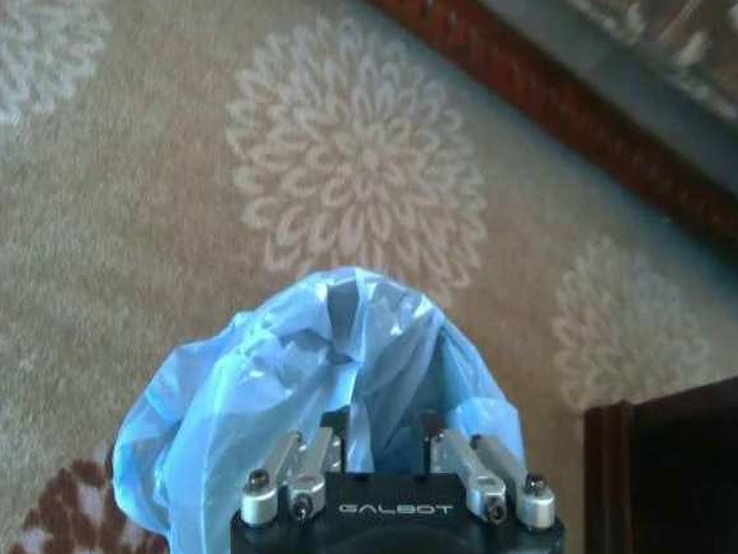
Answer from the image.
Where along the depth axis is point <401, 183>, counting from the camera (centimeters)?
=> 68.5 cm
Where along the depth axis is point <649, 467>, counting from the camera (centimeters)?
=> 56.8 cm
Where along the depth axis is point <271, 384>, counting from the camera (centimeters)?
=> 24.9 cm
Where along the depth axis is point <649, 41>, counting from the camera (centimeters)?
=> 52.5 cm
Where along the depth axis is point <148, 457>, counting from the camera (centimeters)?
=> 32.3 cm
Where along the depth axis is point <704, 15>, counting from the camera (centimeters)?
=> 49.9 cm
